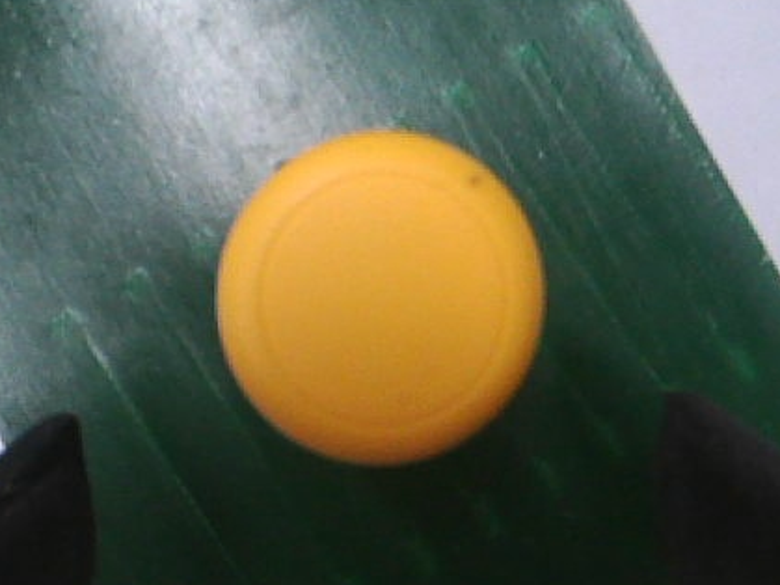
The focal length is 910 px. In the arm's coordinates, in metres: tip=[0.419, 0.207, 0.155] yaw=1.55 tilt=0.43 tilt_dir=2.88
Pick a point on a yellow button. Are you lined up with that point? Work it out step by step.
Yellow button: pixel (380, 276)
Spot straight below the gripper: (387, 478)
Error right in the image ≈ -0.001 m
Error up in the image ≈ 0.025 m
Image right, in the arm's axes = (cos(yaw), sin(yaw)) = (cos(1.55), sin(1.55)) = (0.021, 1.000)
Image up, in the arm's axes = (-sin(yaw), cos(yaw)) = (-1.000, 0.021)
Move = error right · image right + error up · image up = -0.001 · (0.021, 1.000) + 0.025 · (-1.000, 0.021) = (-0.025, 0.000) m
Goal = tip + move = (0.419, 0.207) + (-0.025, 0.000) = (0.394, 0.207) m
Length of the move = √((-0.025)² + 0.000²) = 0.025 m
Lined up (within 0.02 m)? 0.025 ≥ 0.02, so no
